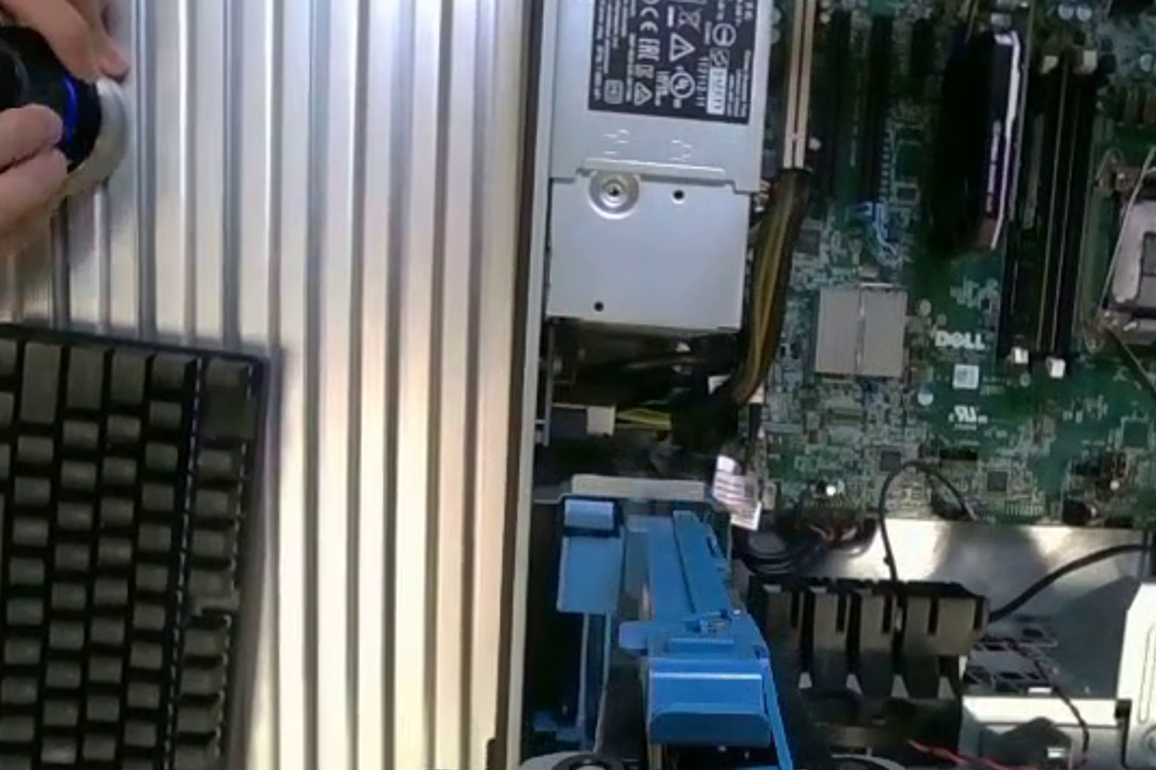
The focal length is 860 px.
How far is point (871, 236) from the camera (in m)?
0.423
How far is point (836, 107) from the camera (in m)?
0.411
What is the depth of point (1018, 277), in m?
0.422
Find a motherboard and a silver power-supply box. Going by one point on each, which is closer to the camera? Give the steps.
Motherboard: pixel (1051, 301), depth ≈ 41.9 cm
Silver power-supply box: pixel (661, 27), depth ≈ 26.1 cm
Depths: 26.1 < 41.9
Closer: silver power-supply box
